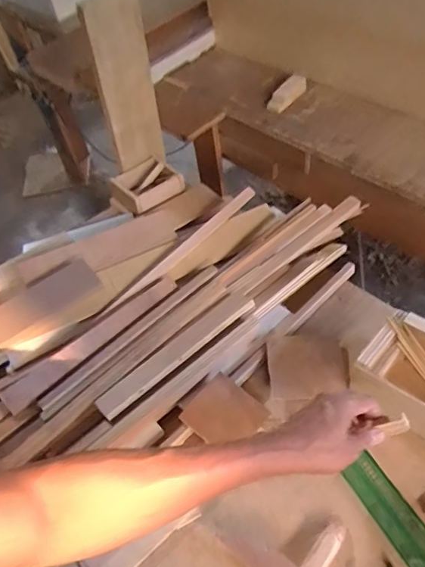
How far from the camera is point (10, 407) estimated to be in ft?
2.164

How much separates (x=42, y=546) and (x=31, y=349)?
0.406 metres

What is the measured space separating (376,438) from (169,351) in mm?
290

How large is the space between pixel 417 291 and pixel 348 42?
82.0 cm

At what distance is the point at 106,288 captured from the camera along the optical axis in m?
0.750

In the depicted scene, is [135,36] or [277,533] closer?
[277,533]

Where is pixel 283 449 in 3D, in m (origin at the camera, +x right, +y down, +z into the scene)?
(0.067, 0.157, 0.455)

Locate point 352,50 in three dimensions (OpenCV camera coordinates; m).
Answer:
(0.314, -0.520, 1.155)

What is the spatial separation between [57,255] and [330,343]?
1.432 ft

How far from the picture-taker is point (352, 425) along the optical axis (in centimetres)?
50.9

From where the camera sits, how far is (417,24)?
1.117 metres

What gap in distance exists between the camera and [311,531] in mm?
534

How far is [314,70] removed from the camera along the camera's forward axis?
1.195 m

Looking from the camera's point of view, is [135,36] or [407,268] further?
[407,268]

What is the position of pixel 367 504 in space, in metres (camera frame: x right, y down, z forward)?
(0.176, 0.251, 0.540)

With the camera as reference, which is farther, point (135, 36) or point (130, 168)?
point (130, 168)

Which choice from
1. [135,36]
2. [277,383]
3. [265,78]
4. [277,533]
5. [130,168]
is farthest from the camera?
[265,78]

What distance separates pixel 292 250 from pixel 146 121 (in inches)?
13.27

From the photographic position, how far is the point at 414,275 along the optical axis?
1.611 metres

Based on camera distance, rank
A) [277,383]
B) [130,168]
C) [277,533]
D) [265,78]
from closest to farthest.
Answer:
[277,533] → [277,383] → [130,168] → [265,78]

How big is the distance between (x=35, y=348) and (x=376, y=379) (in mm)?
470

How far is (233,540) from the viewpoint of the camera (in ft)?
1.781

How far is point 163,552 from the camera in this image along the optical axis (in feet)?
1.786
